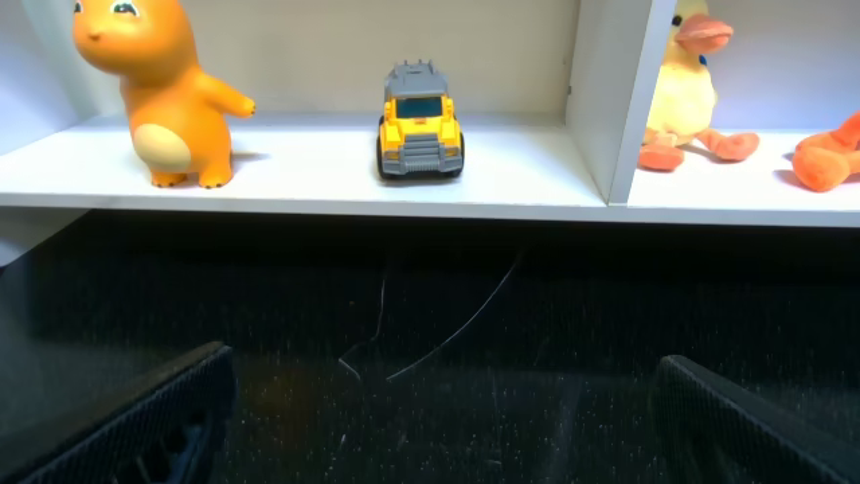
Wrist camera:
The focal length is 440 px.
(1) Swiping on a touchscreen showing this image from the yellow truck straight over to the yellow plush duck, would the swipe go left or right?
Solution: right
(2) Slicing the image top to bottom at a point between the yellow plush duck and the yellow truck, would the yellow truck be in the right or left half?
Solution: left
